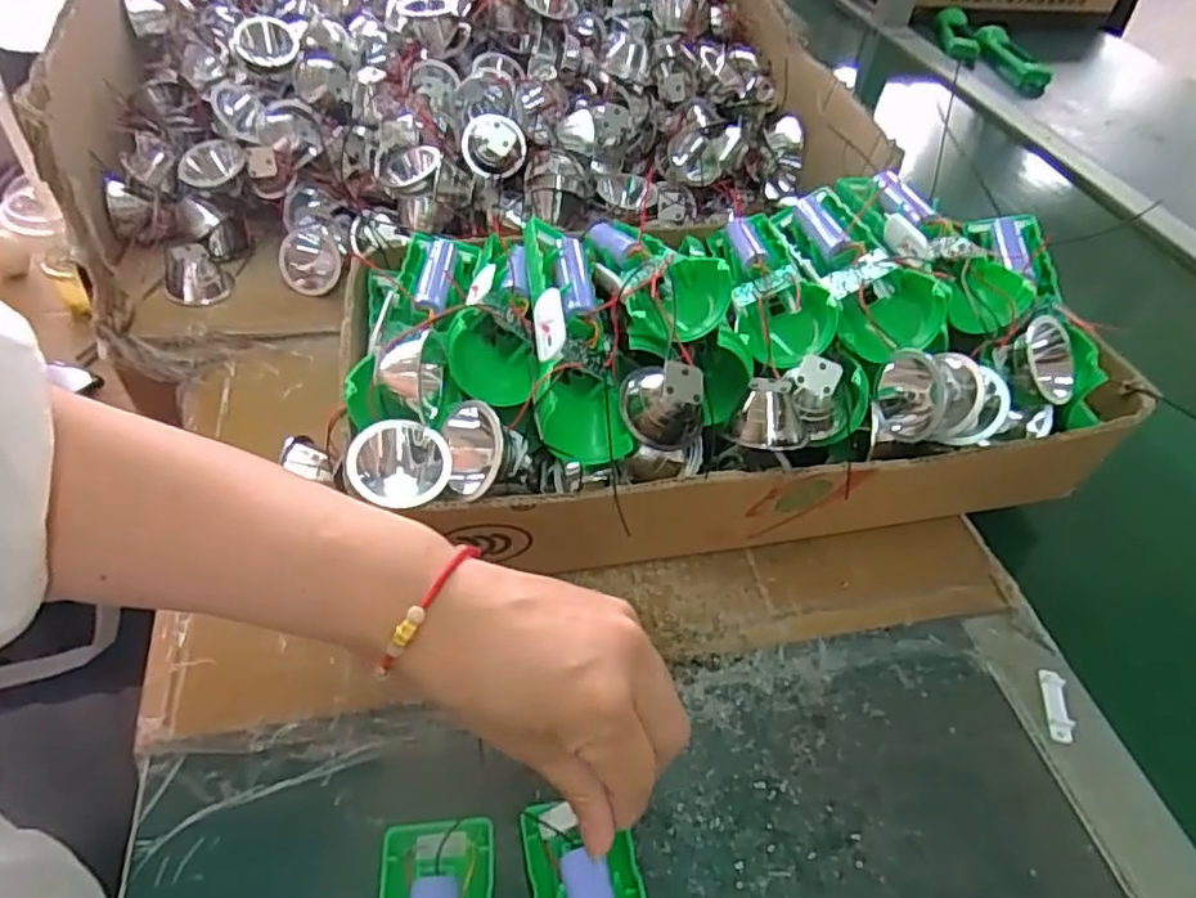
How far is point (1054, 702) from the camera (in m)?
0.37
